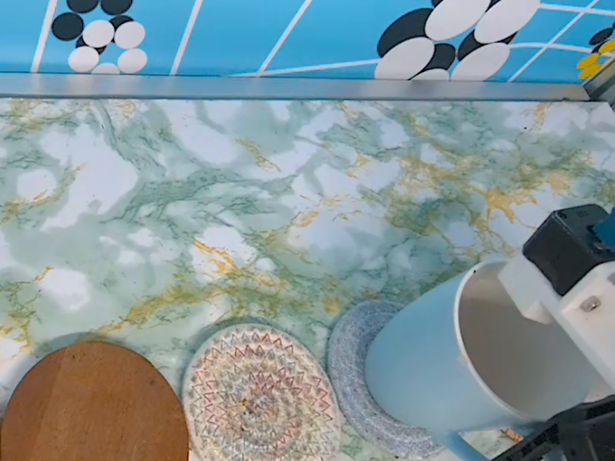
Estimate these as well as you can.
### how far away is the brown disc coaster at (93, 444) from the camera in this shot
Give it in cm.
31.5 centimetres

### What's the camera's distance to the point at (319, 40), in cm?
56.7 centimetres

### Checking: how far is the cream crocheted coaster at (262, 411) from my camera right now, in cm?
38.2 centimetres

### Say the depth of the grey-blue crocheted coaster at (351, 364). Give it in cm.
43.2 centimetres

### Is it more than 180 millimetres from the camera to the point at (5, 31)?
yes

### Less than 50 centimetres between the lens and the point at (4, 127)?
yes

